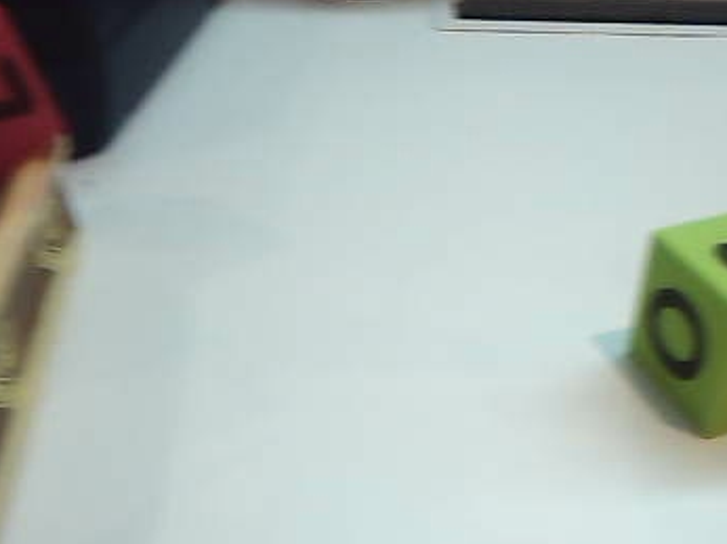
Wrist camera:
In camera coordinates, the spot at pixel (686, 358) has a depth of 28.7 cm.
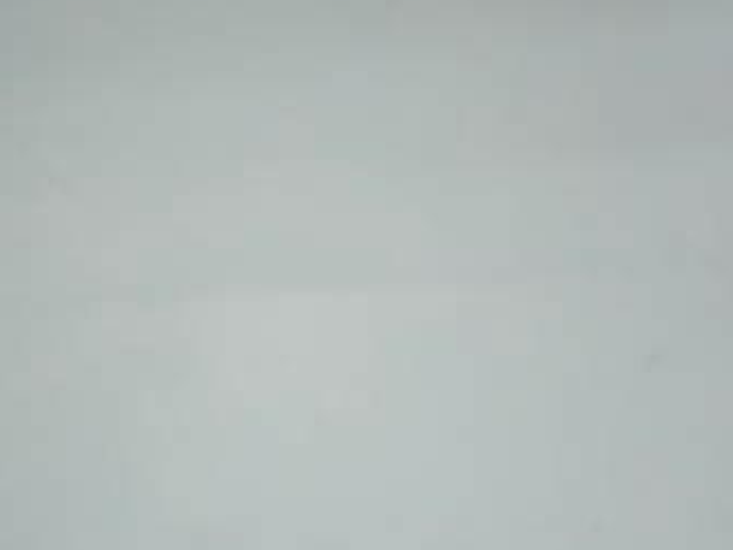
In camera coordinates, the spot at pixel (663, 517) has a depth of 24.8 cm.
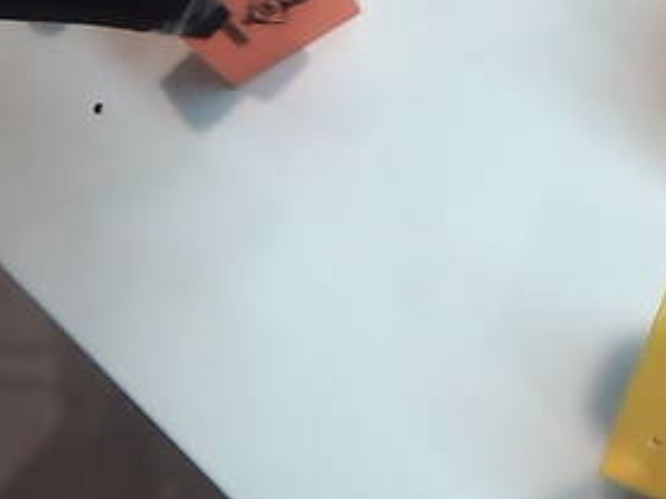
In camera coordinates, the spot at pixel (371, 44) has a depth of 36.3 cm.
